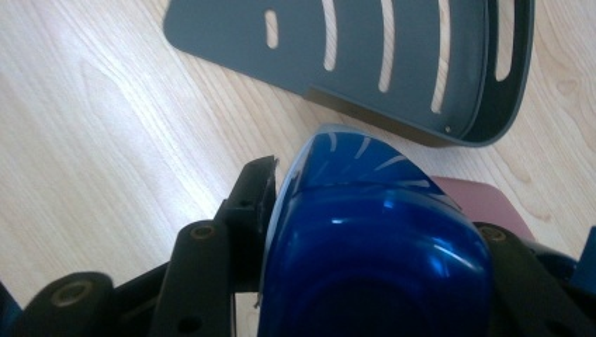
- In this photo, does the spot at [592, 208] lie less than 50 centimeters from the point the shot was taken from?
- yep
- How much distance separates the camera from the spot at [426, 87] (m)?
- Roughly 0.214 meters.
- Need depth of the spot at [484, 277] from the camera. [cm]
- 6.2 centimeters.
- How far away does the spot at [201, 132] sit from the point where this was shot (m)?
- Around 0.205 meters.
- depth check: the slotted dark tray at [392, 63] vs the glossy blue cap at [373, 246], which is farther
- The more distant is the slotted dark tray.
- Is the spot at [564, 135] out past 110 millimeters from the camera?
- yep
